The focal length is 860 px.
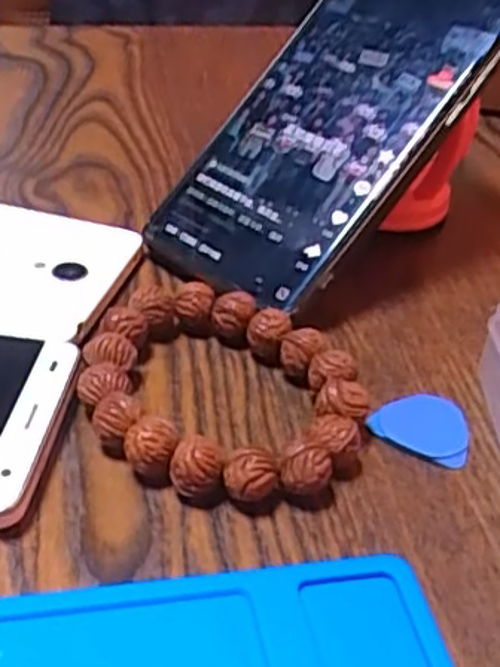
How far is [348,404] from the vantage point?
0.246 metres

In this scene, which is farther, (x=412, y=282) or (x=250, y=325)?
(x=412, y=282)

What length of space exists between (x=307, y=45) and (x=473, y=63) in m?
0.064

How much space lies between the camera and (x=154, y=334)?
0.919ft

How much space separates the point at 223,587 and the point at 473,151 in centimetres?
28.1

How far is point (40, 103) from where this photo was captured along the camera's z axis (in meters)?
0.435

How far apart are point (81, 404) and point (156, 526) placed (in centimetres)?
4.8

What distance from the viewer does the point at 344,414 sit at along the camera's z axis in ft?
0.797

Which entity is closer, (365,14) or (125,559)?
(125,559)

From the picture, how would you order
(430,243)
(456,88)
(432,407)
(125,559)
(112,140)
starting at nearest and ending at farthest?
1. (125,559)
2. (432,407)
3. (456,88)
4. (430,243)
5. (112,140)

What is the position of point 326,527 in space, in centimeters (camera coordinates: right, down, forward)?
(2.0, 5.2, 22.5)

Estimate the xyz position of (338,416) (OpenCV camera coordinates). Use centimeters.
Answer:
(2.5, 2.3, 24.1)

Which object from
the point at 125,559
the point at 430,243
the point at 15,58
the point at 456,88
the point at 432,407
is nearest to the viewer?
the point at 125,559

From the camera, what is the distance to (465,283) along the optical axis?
0.325 m

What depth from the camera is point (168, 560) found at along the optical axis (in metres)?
0.212

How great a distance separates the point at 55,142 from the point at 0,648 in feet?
0.848

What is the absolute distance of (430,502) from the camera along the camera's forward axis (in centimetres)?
23.6

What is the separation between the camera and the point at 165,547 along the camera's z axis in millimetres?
217

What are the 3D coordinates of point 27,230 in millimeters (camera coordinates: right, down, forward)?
(-89, -41, 342)

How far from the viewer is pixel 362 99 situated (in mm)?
313

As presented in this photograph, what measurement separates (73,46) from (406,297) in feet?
0.910

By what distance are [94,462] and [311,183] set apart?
0.130m

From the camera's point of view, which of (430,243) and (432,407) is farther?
(430,243)
